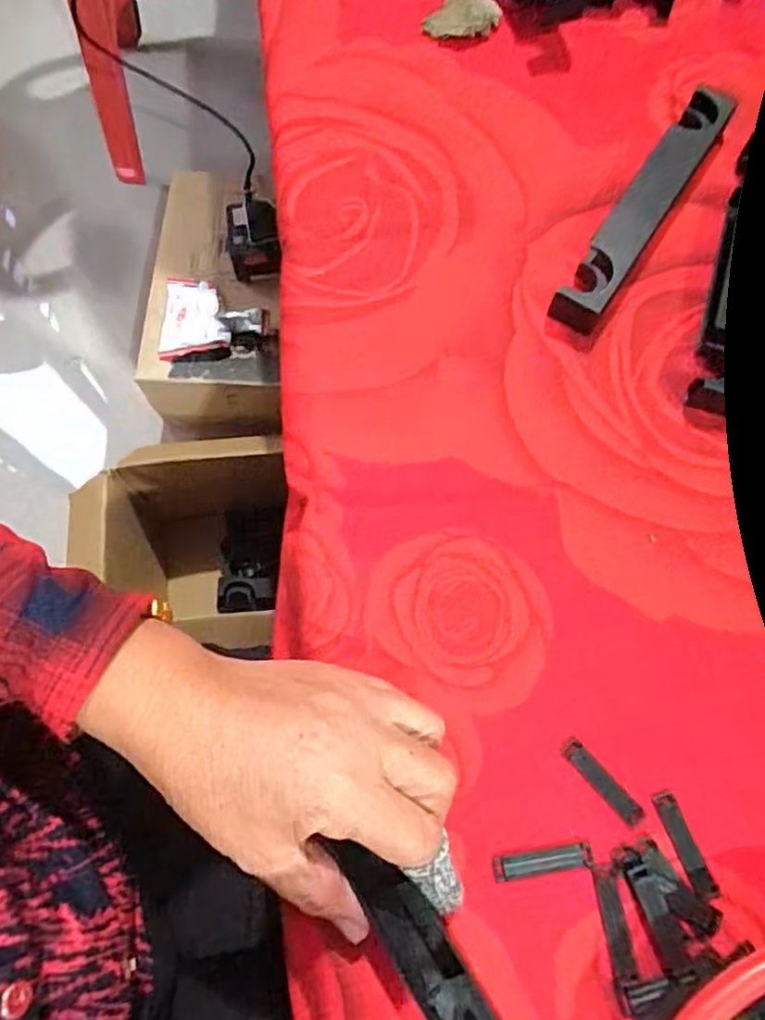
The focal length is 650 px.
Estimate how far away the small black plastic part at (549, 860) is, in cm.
29.7
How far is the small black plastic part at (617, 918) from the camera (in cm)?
28.8
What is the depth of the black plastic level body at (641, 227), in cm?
42.4
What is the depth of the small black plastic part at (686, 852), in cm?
29.9
